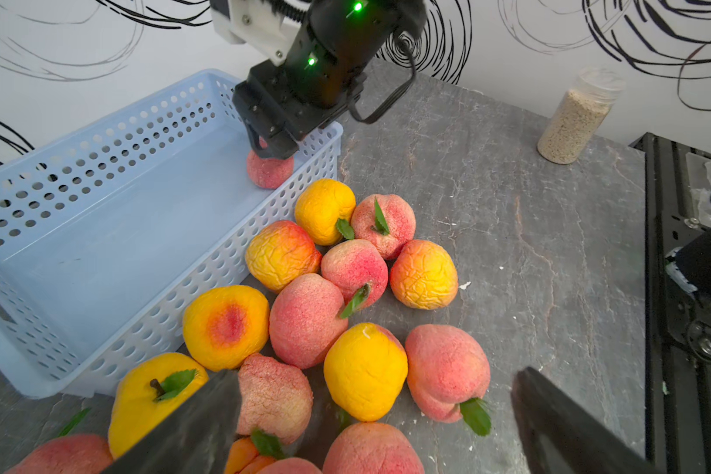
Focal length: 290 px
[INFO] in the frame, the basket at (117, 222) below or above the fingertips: above
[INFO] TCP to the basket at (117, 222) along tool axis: 25.7 centimetres
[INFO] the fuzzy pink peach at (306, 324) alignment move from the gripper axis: left 5.5 centimetres, down 9.3 centimetres
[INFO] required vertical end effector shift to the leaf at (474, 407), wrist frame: down 11.6 centimetres
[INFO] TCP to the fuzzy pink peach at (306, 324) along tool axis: 11.2 centimetres
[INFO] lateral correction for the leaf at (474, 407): right
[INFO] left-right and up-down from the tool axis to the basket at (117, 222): left 31.8 centimetres, down 8.3 centimetres
